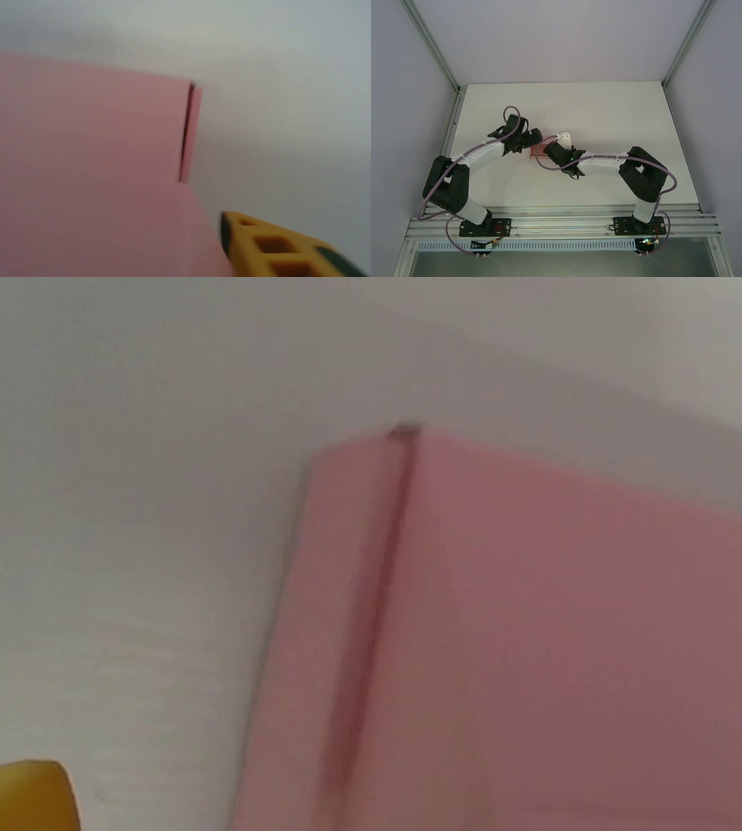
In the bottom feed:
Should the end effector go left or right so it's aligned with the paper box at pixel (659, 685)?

Right

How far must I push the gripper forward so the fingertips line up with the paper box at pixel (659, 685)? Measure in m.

Approximately 0.033 m

